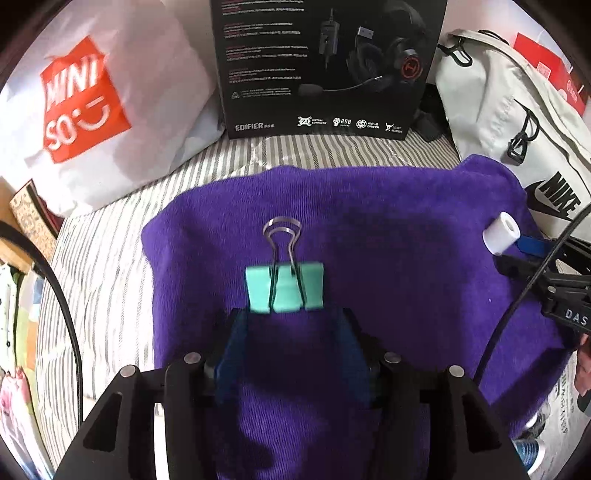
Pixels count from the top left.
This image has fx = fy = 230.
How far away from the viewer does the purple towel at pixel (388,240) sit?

5.9 inches.

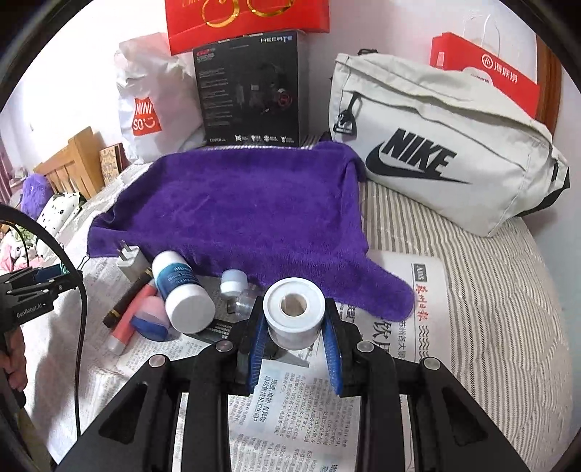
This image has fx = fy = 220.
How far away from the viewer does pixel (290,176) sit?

12.3 inches.

